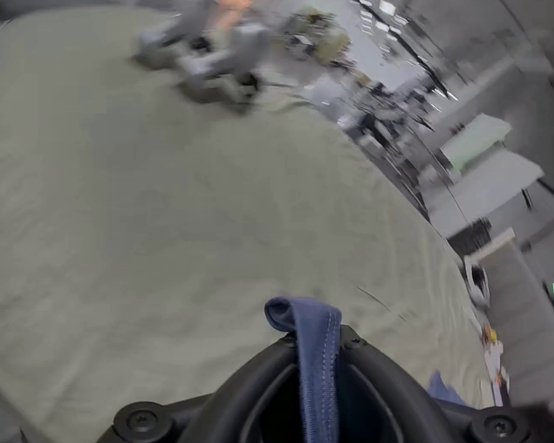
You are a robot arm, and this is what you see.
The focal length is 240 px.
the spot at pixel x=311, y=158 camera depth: 59.5 cm.
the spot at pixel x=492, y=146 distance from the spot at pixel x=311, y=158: 425.0 cm.
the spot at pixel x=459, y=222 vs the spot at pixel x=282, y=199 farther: The spot at pixel x=459, y=222.
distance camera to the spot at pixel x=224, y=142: 41.4 cm.
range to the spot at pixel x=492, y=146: 281.2 cm.
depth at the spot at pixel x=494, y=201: 208.7 cm.
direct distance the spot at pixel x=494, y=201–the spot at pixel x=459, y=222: 54.9 cm.
